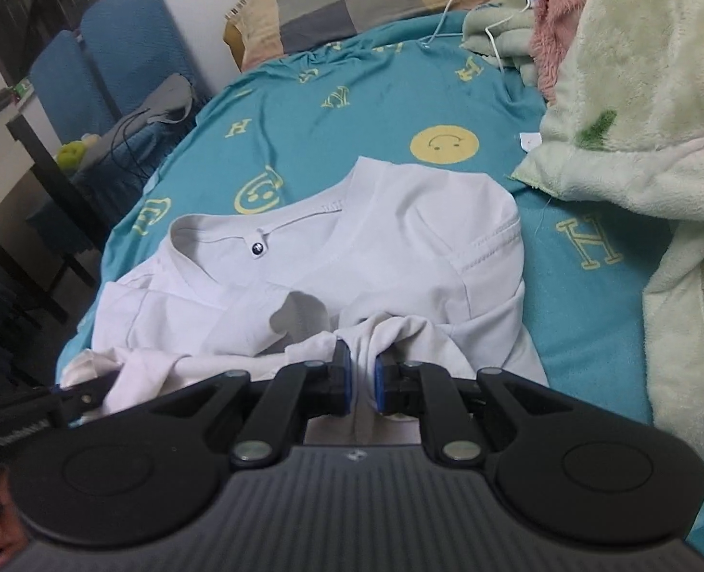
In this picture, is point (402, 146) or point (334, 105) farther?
point (334, 105)

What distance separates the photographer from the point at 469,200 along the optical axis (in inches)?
8.56

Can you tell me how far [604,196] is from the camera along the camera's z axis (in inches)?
6.75

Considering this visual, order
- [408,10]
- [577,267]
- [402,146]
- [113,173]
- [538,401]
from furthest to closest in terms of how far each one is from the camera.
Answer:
[113,173]
[408,10]
[402,146]
[577,267]
[538,401]

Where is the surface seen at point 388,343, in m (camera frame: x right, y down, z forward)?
(0.013, 0.020, 0.124)

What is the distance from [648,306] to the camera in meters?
0.15

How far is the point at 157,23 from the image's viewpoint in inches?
32.73

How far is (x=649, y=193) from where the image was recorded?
0.13 meters

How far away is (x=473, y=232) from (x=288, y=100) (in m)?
0.44

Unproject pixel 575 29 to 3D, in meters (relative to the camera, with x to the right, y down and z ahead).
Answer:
(0.240, -0.271, 0.251)

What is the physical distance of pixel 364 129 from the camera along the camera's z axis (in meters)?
0.38

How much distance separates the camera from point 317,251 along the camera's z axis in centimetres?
25.6

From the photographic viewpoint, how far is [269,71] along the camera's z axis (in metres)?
0.64

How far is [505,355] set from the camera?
0.516 feet

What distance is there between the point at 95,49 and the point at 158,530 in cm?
150.3

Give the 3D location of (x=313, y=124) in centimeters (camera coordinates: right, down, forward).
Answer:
(-5.0, -20.4, 42.1)

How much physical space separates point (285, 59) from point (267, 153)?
0.40 m

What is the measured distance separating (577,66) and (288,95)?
45.8cm

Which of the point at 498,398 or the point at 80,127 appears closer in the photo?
the point at 498,398

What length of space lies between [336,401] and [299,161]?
0.33 m

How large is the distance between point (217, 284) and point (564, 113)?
31.0 cm

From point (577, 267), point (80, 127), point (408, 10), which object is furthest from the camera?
point (80, 127)

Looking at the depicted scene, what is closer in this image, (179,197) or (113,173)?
(179,197)
